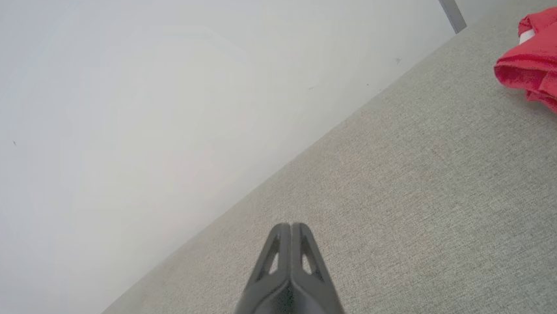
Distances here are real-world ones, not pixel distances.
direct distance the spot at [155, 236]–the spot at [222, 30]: 0.428 meters
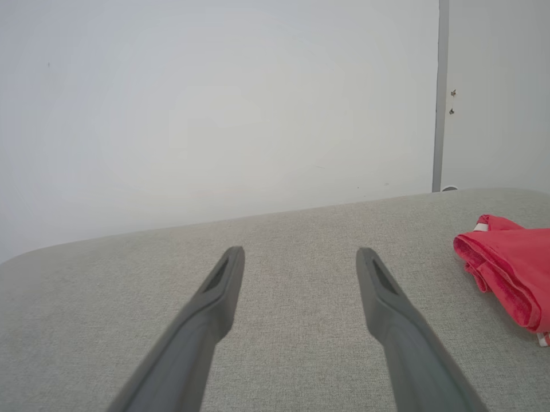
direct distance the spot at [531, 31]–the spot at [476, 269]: 0.535 meters
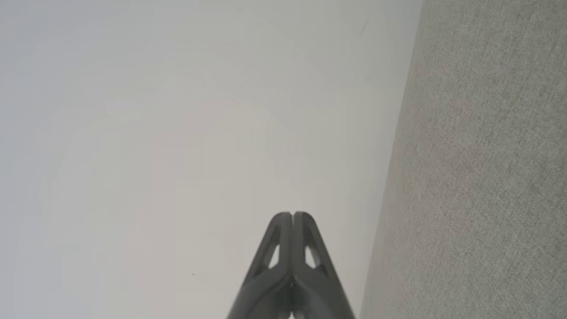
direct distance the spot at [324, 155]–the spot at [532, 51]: 0.421 meters
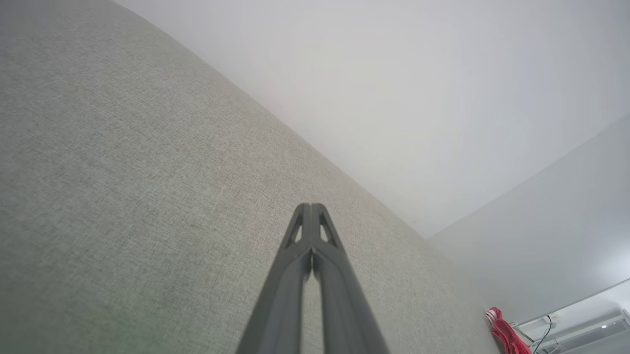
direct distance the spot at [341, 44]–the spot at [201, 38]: 0.316 meters
